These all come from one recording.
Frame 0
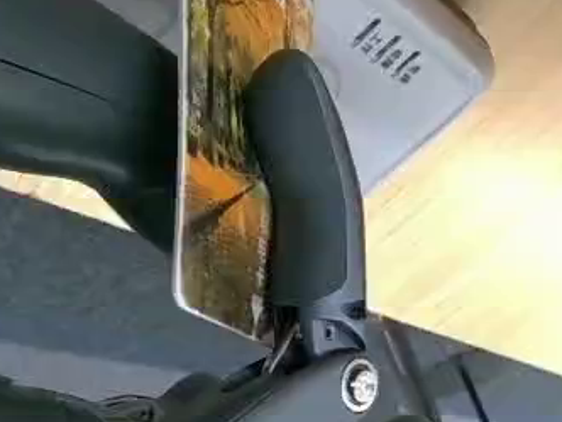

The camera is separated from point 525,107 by 10.0 inches.
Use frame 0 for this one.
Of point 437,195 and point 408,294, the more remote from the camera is point 408,294.
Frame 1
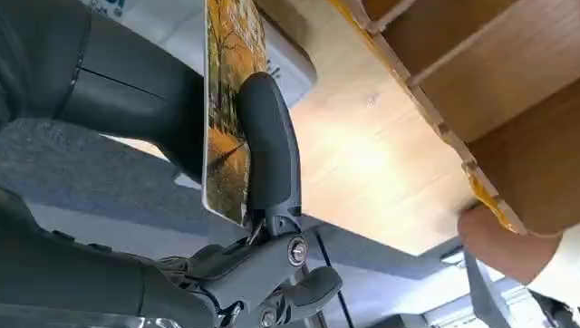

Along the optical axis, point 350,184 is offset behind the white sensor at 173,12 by 8.7 inches.
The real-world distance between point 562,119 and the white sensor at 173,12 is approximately 7.6 inches.
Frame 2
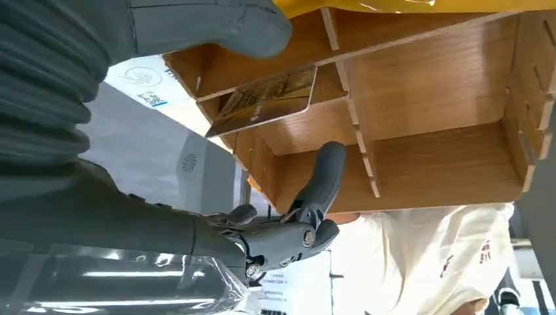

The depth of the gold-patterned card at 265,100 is 5.8 inches.
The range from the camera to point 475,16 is 4.9 inches.
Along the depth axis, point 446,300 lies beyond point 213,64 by 18.2 inches.
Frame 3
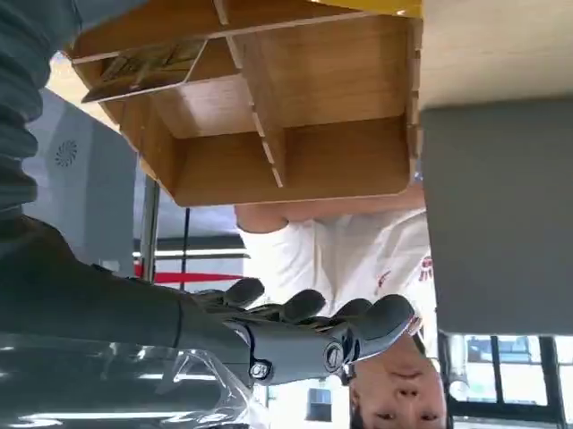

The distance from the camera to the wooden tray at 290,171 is 12.1 inches.
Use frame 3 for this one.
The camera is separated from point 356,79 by 10.7 inches.
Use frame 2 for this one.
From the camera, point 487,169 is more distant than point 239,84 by 1.2 inches.
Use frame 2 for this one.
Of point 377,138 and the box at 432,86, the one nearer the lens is the box at 432,86.
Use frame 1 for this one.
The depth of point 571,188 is 7.7 inches.
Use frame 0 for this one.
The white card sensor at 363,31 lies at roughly 6.9 inches from the camera.
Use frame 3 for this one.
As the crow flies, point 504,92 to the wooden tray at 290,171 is 10.4 inches.
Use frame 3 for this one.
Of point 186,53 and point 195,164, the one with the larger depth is point 195,164.
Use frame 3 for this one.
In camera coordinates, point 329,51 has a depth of 10.1 inches.
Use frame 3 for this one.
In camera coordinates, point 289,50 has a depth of 10.1 inches.
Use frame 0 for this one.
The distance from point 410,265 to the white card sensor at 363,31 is 6.0 inches.
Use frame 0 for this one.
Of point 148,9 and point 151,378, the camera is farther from point 151,378.
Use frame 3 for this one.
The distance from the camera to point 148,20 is 8.6 inches.
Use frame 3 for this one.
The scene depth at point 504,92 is 15.8 inches.
